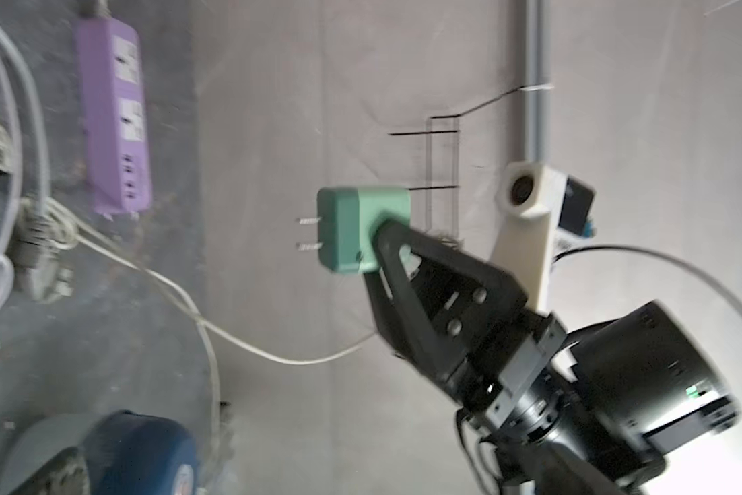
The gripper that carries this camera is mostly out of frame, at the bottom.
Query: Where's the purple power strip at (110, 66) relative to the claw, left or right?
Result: Left, judging by the image.
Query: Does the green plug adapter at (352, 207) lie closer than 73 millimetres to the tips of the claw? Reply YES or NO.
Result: NO
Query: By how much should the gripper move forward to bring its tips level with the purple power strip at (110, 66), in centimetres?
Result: Looks like 33.7 centimetres.
